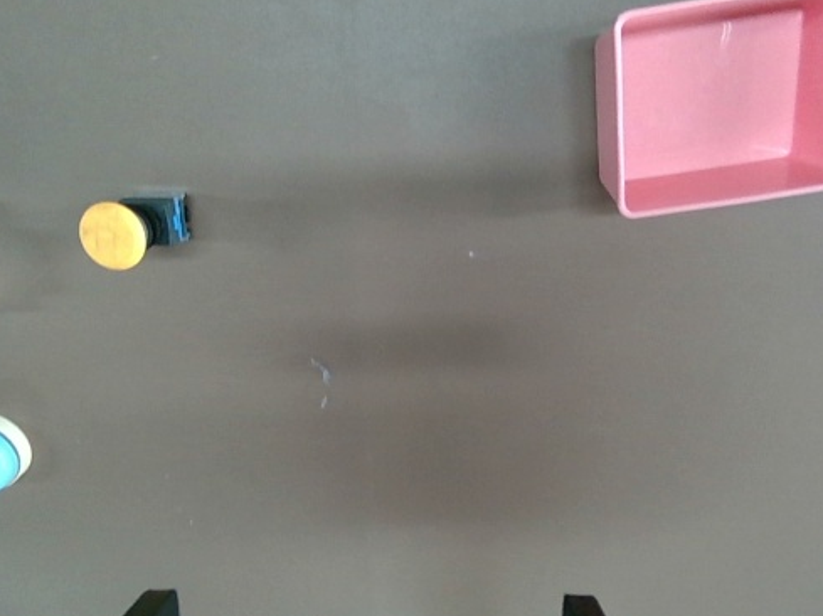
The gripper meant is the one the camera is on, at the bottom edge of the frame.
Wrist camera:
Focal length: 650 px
Operator: Quick one: gripper-relative move to the pink box at (x=739, y=98), all three components?
a) right 9 in, then down 8 in, then forward 11 in b) right 9 in, then up 8 in, then forward 11 in c) left 9 in, then down 8 in, then forward 11 in d) left 9 in, then up 8 in, then forward 11 in
Robot: b
Operator: alignment move for the yellow button at (x=115, y=236)?
a) left 6 in, then down 4 in b) left 6 in, then up 4 in c) right 6 in, then down 4 in d) right 6 in, then up 4 in
Robot: b
Operator: How far must you still advance to be level with the yellow button at (x=115, y=236)?
a) 4 in b) 9 in c) 6 in
Robot: b
